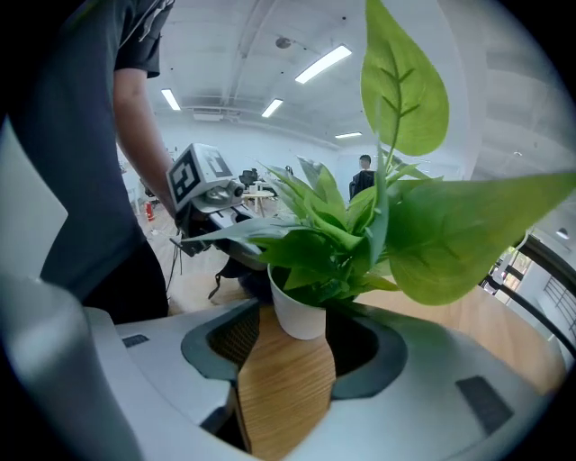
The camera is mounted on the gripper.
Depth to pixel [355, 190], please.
About 1656 millimeters
